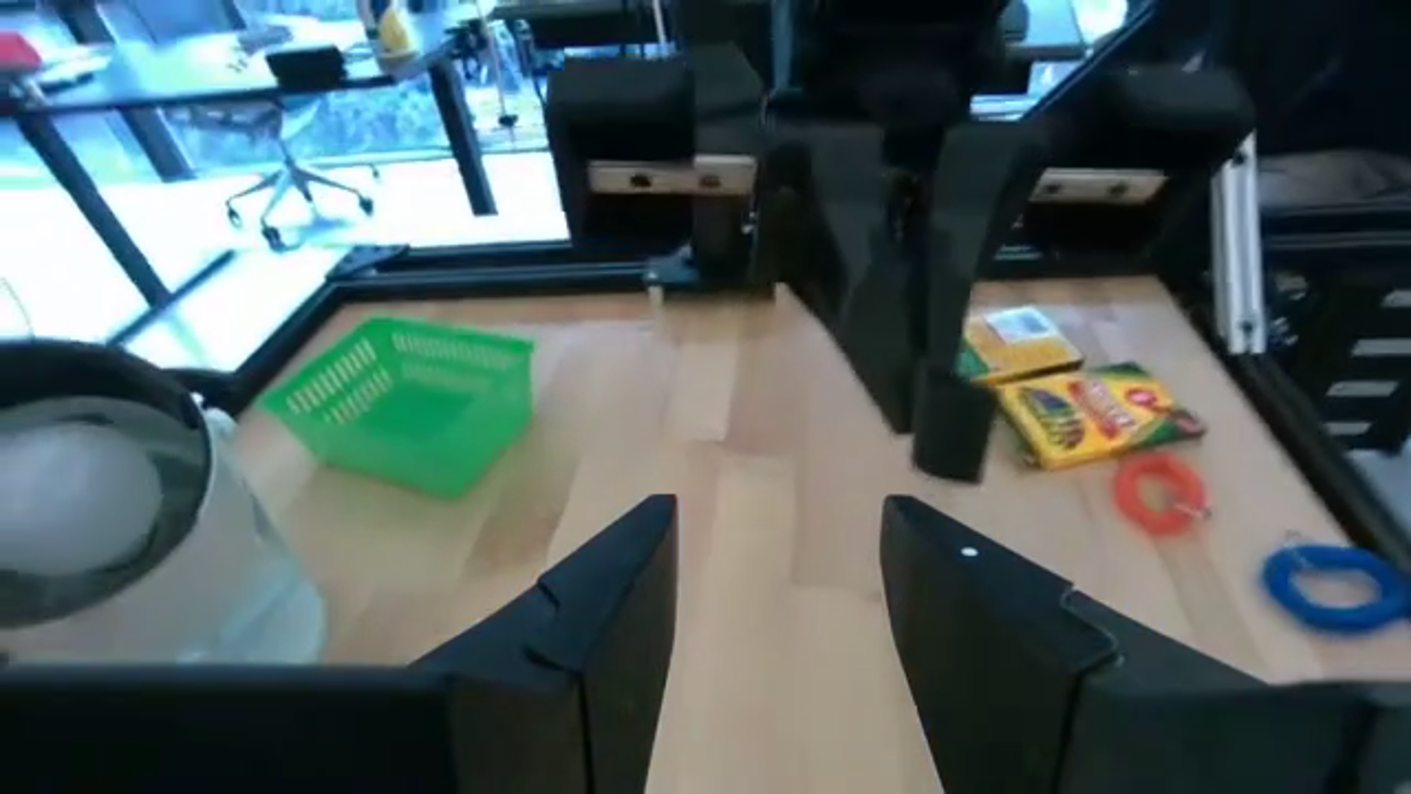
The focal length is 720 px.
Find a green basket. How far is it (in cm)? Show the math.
Position in the image: (408, 406)
Edges: (284, 381), (525, 426)
Size in pixels = sqrt((525 - 284)^2 + (426 - 381)^2) = 245 px
Real size: about 16.3 cm
Depth = focal length * real size / size in pixels = 720 * 16.3 / 245 = 47.9 cm
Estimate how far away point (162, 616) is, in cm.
28.3
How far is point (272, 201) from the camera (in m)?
3.121
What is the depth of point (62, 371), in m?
0.277
